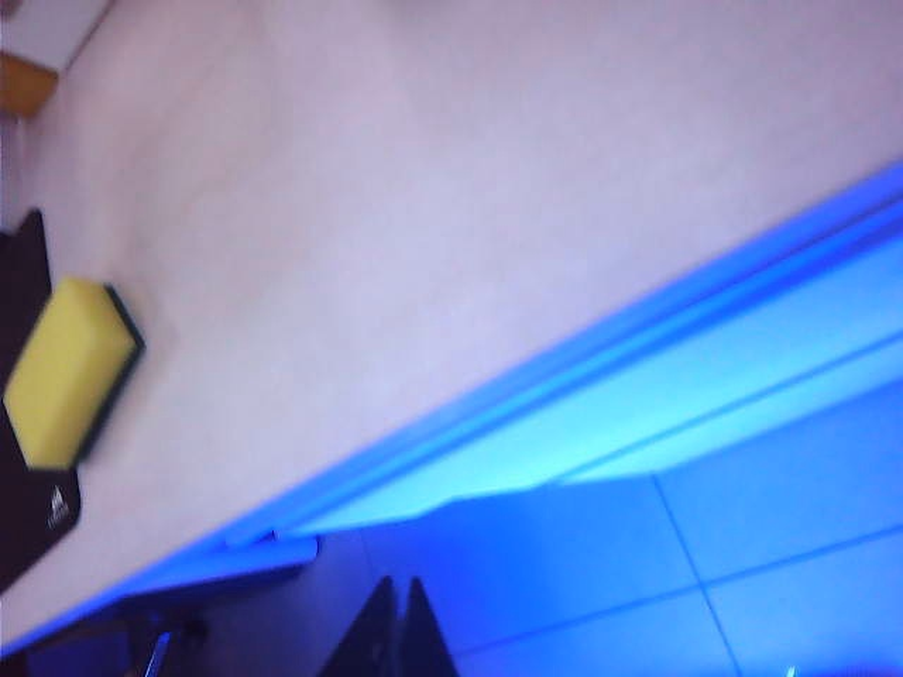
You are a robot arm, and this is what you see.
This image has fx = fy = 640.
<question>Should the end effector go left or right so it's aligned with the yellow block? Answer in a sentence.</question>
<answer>For the yellow block, it's left.</answer>
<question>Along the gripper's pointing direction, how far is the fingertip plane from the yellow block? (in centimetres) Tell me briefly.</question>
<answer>Approximately 25 centimeters.</answer>
